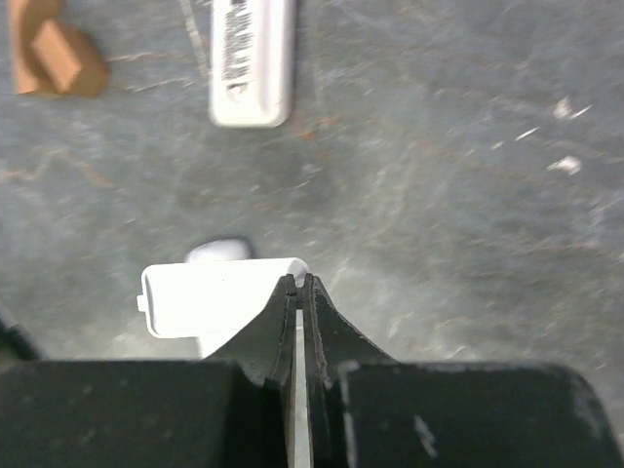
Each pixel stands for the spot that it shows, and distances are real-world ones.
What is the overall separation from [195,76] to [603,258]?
25.1 cm

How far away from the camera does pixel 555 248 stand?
0.643 ft

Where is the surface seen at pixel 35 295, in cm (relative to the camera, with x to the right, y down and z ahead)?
(-25.0, 5.6, 37.4)

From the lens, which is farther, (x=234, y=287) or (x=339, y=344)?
(x=234, y=287)

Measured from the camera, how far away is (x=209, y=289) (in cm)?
15.0

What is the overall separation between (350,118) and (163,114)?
13.8cm

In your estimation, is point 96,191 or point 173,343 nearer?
point 173,343

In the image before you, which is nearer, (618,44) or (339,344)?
(339,344)

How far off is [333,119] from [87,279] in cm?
24.5

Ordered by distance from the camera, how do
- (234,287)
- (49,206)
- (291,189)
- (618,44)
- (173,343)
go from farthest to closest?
1. (49,206)
2. (173,343)
3. (291,189)
4. (618,44)
5. (234,287)

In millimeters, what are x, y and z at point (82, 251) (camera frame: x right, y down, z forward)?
(-188, 14, 340)

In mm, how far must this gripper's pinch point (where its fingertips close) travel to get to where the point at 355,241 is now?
94

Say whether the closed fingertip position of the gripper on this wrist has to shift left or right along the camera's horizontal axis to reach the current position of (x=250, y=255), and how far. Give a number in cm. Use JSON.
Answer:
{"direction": "left", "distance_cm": 3.6}

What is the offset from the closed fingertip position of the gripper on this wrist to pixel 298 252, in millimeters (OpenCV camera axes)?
(-4, -7, 105)

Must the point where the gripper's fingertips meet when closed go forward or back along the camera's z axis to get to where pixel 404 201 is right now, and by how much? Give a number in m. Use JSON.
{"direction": "forward", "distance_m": 0.074}

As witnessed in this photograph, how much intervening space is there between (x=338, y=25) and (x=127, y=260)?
0.224 metres

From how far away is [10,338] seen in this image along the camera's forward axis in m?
0.389

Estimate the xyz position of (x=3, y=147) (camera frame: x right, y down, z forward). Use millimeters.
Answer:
(-281, -79, 375)

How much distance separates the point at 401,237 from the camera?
8.91 inches

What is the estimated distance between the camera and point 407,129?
0.721 feet

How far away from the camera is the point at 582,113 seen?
0.187 meters

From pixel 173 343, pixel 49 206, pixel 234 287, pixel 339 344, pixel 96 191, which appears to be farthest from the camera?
pixel 49 206

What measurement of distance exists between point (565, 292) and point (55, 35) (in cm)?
35.9

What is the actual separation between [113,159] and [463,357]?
0.904 feet

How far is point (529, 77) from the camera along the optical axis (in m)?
0.194

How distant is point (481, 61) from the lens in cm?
20.2

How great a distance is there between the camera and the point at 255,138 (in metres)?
0.259
